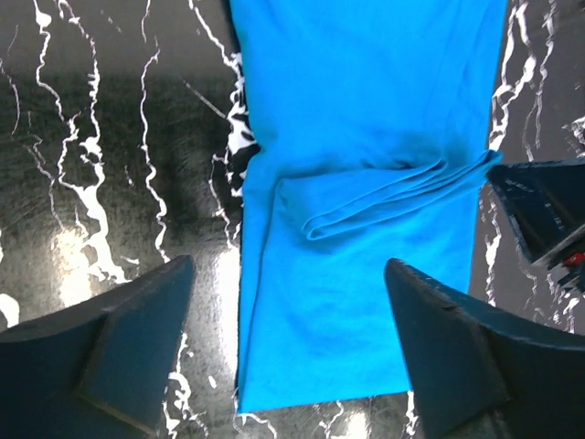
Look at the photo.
Along the tool axis, the blue cloth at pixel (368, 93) sits beyond the tool tip by 14.6 cm.
Compared with the fingertips, the blue cloth sits off to the side by 5.3 cm to the right.
